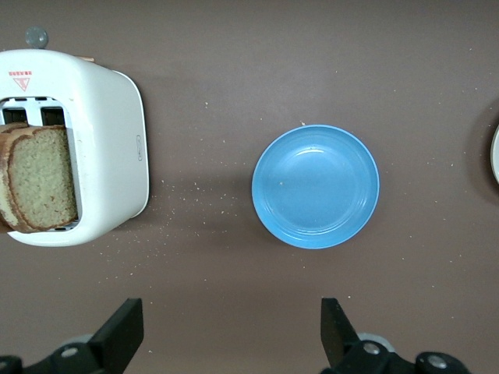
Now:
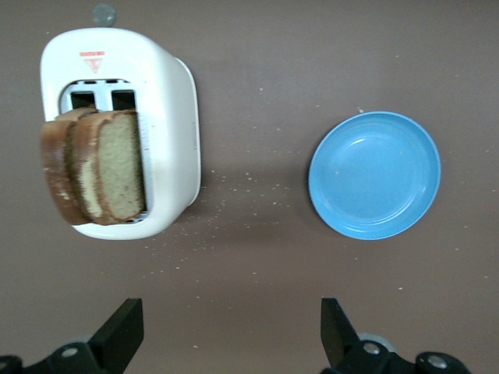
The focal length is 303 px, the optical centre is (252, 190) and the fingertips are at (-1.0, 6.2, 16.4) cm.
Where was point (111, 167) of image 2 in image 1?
[31, 179]
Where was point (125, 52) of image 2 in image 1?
[51, 72]
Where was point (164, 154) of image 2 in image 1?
[92, 166]
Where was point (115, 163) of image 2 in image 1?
[37, 175]
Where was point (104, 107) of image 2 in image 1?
[34, 123]
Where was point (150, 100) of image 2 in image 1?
[77, 116]
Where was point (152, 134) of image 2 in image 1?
[79, 148]
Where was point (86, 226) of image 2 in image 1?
[14, 233]
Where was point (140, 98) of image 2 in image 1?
[67, 114]
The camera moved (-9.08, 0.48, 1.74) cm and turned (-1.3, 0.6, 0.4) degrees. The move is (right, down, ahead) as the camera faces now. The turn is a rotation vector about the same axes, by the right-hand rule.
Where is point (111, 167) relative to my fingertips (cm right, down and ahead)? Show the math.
Match in image 1: (31, 179)
Lens distortion: small
Corrected for the turn = (31, 179) rotated by (1.3, -0.6, -0.4) degrees = (26, 174)
Parallax in x = 26 − 111 = -85 px
Pixels from centre = 26 − 252 = -226 px
Depth = (focal length × move right − pixels from centre × move ahead) ÷ parallax = (303 × (-9.08) − (-226) × 1.74) ÷ (-85) = (-2751.24 − (-393.24)) ÷ (-85) = -2358 ÷ (-85) = 27.7 cm
Right of the camera = (x − centre x) × depth ÷ focal length = (111 − 252) × 27.7 ÷ 303 = -12.9 cm
Down from the camera = (y − centre y) × depth ÷ focal length = (167 − 190) × 27.7 ÷ 303 = -2.1 cm
Offset = (right, down, depth) − fingertips = (-12.9, -2.1, 27.7) − (-1.0, 6.2, 16.4) = (-11.9, -8.3, 11.3) cm
Would closing now pinch that exact spot? no
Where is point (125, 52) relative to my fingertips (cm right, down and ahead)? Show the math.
Match in image 1: (51, 72)
Lens distortion: small
Corrected for the turn = (51, 72) rotated by (1.3, -0.6, -0.4) degrees = (44, 65)
Parallax in x = 44 − 125 = -81 px
Pixels from centre = 44 − 252 = -208 px
Depth = (focal length × move right − pixels from centre × move ahead) ÷ parallax = (303 × (-9.08) − (-208) × 1.74) ÷ (-81) = (-2751.24 − (-361.92)) ÷ (-81) = -2389.32 ÷ (-81) = 29.5 cm
Right of the camera ≈ -12.5 cm
Down from the camera ≈ -13.6 cm
Offset = (right, down, depth) − fingertips = (-12.5, -13.6, 29.5) − (-1.0, 6.2, 16.4) = (-11.5, -19.8, 13.1) cm
Would closing now pinch that exact spot? no
